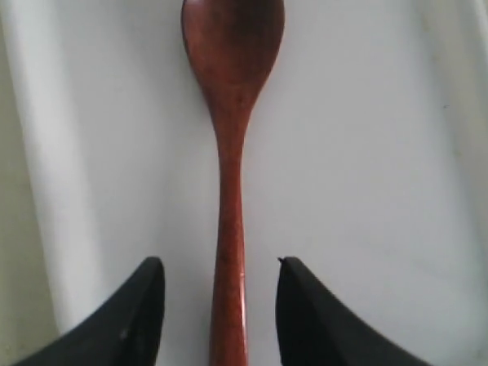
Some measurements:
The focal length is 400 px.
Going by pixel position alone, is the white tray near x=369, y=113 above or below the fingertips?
In the picture, the white tray near x=369, y=113 is above the fingertips.
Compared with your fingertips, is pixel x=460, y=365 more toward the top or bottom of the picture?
Pixel x=460, y=365 is nearer the bottom of the picture than the fingertips.
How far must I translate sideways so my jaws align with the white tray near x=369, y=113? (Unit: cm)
Best guess: 6.2cm to the right.
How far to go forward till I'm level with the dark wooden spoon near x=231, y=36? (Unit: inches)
About 2.5in.
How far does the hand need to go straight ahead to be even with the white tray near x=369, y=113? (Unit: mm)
67mm more.
